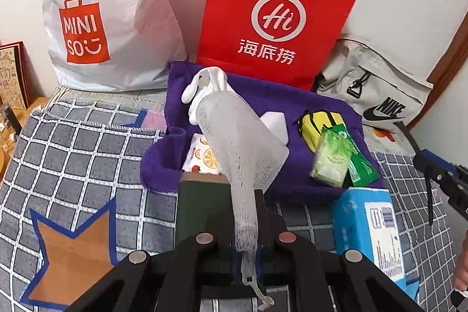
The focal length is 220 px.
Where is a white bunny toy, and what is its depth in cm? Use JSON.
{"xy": [205, 84], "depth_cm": 27.9}
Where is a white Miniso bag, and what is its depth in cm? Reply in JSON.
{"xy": [107, 3], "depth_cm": 17.3}
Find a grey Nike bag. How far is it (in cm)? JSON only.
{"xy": [376, 94], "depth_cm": 38.7}
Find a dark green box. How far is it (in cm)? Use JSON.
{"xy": [205, 206], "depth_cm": 18.6}
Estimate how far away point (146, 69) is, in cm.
29.1
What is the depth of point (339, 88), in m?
0.410
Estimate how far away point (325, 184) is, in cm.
30.4
